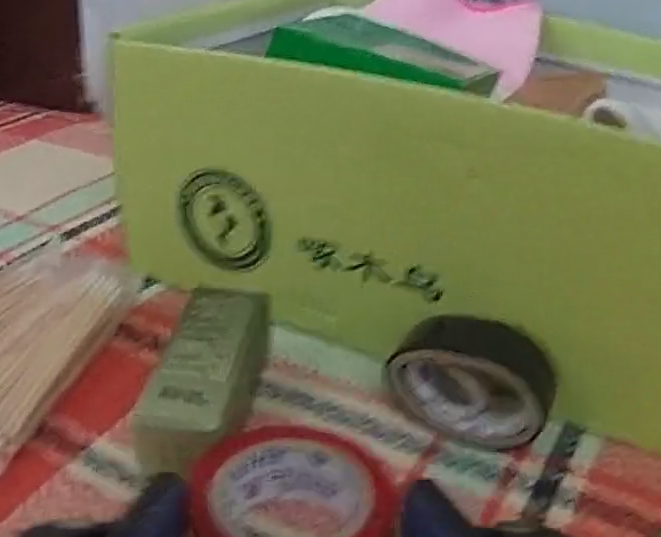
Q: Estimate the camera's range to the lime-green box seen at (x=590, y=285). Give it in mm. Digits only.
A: 187
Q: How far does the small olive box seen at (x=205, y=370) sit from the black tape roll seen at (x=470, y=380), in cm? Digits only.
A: 7.1
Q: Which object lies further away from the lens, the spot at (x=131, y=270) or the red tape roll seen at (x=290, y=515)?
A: spot at (x=131, y=270)
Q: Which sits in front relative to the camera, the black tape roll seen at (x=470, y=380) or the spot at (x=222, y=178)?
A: black tape roll seen at (x=470, y=380)
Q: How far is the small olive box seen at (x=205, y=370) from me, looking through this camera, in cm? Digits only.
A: 18.8
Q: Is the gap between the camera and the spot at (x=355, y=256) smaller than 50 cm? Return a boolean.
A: True
